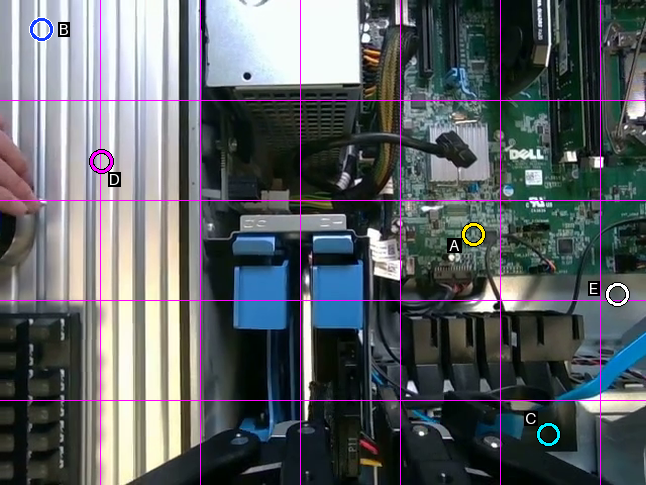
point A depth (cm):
30.5
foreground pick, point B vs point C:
point C
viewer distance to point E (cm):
31.4
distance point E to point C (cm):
15.9
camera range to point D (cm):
33.2
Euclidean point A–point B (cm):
39.9
